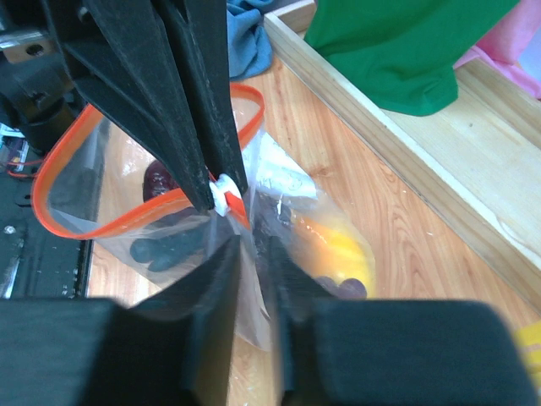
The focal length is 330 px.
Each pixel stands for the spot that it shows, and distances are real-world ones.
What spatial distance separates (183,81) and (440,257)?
38.9 cm

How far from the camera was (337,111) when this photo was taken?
48.9cm

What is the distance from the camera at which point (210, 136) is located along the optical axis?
0.121m

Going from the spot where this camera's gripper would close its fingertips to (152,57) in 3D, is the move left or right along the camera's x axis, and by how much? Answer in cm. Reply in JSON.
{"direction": "left", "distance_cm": 2.8}

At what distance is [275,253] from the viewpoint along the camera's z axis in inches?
4.67

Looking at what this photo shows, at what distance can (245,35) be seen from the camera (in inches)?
20.23

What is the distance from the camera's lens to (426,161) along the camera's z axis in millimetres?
401

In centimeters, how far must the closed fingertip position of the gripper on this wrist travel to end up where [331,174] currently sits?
31.4

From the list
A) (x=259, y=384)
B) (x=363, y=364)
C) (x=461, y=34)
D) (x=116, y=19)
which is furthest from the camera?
(x=461, y=34)

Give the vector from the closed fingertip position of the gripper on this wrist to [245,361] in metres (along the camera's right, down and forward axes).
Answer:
(-0.016, 0.141, 0.178)

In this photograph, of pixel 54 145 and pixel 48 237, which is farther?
pixel 54 145

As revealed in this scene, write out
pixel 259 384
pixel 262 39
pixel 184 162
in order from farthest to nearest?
1. pixel 262 39
2. pixel 259 384
3. pixel 184 162

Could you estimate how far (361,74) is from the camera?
51.5cm

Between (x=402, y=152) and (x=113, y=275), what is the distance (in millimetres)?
377

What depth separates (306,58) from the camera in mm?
488

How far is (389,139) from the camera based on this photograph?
43.0cm

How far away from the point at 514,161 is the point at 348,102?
0.260 meters

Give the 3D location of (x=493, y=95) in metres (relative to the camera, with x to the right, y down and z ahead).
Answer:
(0.353, -0.165, 0.509)

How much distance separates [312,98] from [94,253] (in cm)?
37.1

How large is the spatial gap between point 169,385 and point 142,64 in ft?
0.281

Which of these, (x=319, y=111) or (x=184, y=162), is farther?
(x=319, y=111)

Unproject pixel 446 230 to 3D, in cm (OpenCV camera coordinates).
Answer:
(22.8, 3.8, 41.6)

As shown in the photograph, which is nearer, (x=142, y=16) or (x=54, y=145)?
(x=142, y=16)

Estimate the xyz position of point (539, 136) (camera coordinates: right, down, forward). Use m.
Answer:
(0.404, -0.096, 0.484)

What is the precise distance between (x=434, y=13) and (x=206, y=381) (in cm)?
50.8

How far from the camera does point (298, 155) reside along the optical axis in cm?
45.6

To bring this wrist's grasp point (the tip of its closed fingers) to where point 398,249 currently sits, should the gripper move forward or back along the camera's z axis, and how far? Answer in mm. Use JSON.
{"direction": "forward", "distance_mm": 250}
